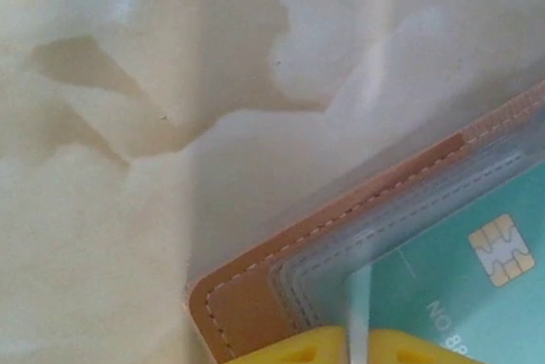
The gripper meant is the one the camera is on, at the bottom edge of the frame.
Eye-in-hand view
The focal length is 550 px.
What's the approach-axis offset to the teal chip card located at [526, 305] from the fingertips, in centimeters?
1

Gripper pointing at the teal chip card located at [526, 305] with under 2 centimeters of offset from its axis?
no

